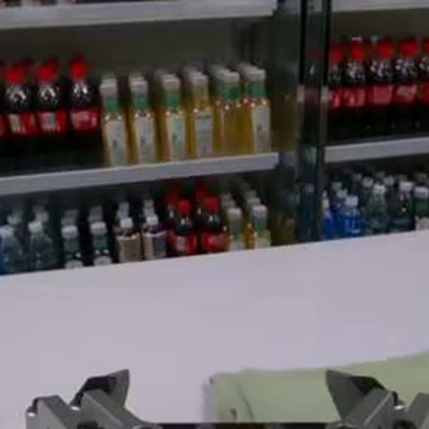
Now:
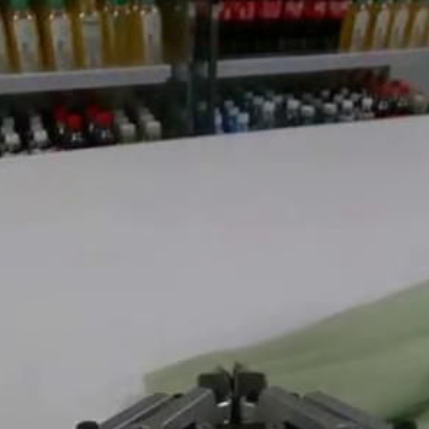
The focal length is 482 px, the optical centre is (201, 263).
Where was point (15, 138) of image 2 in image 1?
[129, 222]
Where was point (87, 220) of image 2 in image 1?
[186, 336]
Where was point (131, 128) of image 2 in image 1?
[238, 212]
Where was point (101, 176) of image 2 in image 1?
[202, 285]
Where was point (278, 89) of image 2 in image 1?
[389, 170]
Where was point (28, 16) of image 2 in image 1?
[147, 114]
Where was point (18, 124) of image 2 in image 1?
[132, 209]
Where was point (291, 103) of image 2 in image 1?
[404, 185]
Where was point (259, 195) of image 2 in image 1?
[366, 312]
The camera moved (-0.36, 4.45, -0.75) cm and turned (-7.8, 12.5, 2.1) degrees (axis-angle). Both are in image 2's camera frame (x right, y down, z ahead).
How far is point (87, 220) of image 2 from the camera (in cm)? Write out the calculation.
Same point in image 1: (186, 336)
Lens distortion: small
Corrected for the turn = (186, 336) rotated by (7.8, -12.5, -2.1) degrees = (81, 273)
Shift in y = 273 - 220 = 53 px
Pixels from centre = 273 - 263 = 10 px
Depth = (focal length · move down - pixels from centre · move ahead) / shift = (482 · 4.45 - 10 · (-0.75)) / 53 = (2144.9 - (-7.5)) / 53 = 2152.4 / 53 = 40.6 cm
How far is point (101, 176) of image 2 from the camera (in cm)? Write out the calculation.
Same point in image 1: (202, 285)
Lens distortion: small
Corrected for the turn = (202, 285) rotated by (7.8, -12.5, -2.1) degrees = (94, 221)
Shift in y = 221 - 176 = 45 px
Pixels from centre = 221 - 263 = -42 px
Depth = (focal length · move down - pixels from centre · move ahead) / shift = (482 · 4.45 - (-42) · (-0.75)) / 45 = (2144.9 - 31.5) / 45 = 2113.4 / 45 = 47.0 cm
